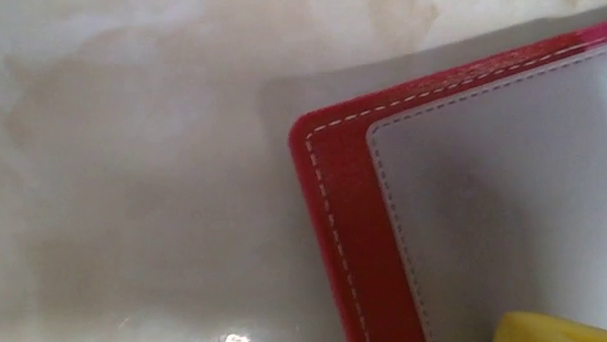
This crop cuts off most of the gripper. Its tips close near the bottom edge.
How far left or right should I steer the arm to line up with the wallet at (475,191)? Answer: 4 centimetres to the right.
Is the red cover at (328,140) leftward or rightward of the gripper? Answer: Right.
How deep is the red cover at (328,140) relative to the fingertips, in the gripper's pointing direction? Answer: 2 centimetres.
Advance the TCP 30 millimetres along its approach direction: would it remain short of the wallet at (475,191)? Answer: No.
